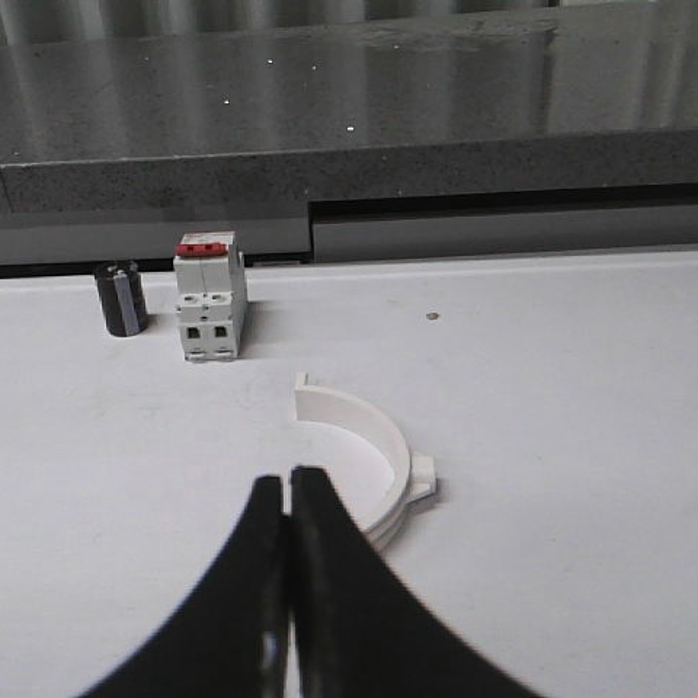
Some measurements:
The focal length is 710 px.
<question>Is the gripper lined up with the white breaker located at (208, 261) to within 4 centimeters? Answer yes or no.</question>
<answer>No</answer>
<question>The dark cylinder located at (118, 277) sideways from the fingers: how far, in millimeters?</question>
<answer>For the dark cylinder located at (118, 277): 117 millimeters left.</answer>
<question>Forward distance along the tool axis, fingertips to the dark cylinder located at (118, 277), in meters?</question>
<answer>Close to 0.367 meters.</answer>
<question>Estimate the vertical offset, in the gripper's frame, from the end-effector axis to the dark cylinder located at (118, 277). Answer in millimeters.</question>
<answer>In gripper coordinates, the vertical correction needed to align with the dark cylinder located at (118, 277) is 64 millimeters down.</answer>
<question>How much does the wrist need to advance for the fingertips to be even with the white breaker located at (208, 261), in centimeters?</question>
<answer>I'd say 33.6 centimeters.</answer>
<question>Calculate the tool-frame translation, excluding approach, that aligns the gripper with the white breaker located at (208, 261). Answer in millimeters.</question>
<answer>To center the white breaker located at (208, 261) on the tool axis, the gripper moves 52 millimeters left and 44 millimeters down.</answer>
